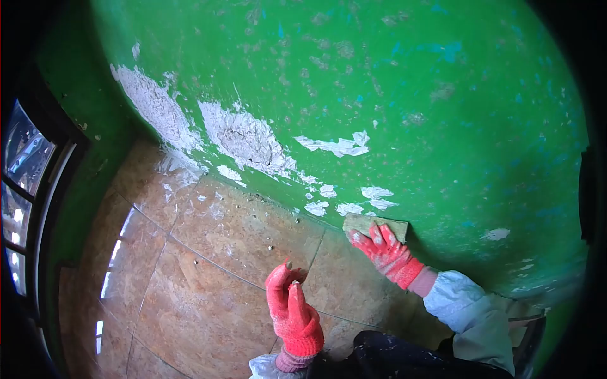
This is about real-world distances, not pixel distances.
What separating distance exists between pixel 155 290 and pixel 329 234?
1.793ft

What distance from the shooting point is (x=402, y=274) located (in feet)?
1.06

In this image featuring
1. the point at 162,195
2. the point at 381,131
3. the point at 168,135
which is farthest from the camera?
the point at 162,195

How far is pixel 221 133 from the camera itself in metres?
0.34

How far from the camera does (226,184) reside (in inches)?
21.48

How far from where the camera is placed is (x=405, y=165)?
9.04 inches

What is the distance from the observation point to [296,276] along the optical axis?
0.26 metres

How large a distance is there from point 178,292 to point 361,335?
474 millimetres

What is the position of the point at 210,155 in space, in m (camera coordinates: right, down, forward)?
(-0.225, -0.101, 0.450)

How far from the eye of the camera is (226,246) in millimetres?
482

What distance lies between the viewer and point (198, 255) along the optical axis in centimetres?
45.9

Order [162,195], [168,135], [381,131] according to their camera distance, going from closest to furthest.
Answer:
[381,131] < [168,135] < [162,195]

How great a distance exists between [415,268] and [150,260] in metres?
0.68

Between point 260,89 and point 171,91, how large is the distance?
0.21m

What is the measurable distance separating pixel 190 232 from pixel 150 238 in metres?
0.14

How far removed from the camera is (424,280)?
11.52 inches

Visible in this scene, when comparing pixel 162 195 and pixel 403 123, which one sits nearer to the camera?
pixel 403 123

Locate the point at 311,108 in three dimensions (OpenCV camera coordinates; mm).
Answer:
(16, -105, 217)

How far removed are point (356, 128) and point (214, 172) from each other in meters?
0.46

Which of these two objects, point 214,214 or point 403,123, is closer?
point 403,123

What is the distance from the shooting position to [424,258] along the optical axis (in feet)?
1.64

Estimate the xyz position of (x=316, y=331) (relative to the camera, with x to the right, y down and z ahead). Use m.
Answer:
(0.023, 0.180, 0.209)
